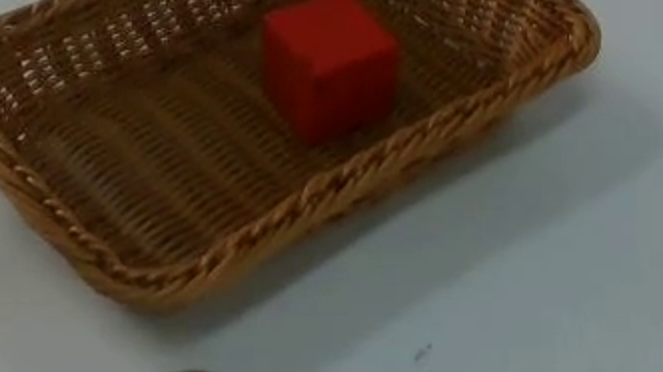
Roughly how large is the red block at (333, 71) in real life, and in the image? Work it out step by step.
Actual span ≈ 6.7 cm
Edge pixels: (307, 0), (354, 128)
Span in pixels = √((354 − 307)² + (128 − 0)²) = 136 px
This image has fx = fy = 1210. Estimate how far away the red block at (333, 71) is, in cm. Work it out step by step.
Depth = focal length × actual span / span in pixels = 1210 × 6.7 / 136 = 59.6 cm
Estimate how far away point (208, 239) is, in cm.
56.1
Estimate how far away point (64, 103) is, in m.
0.62
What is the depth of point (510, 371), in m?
0.52
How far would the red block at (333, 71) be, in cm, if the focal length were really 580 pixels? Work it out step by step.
Depth = focal length × actual span / span in pixels = 580 × 6.7 / 136 = 28.6 cm
